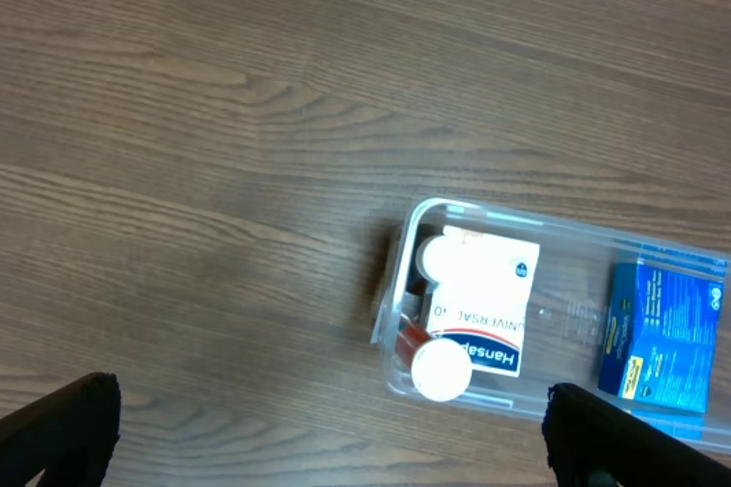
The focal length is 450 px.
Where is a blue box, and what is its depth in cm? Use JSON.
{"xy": [665, 306], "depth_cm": 36.5}
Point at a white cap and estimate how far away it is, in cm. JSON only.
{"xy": [440, 362], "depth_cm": 24.4}
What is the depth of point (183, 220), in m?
0.375
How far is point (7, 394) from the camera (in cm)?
35.8
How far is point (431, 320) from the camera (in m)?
0.346
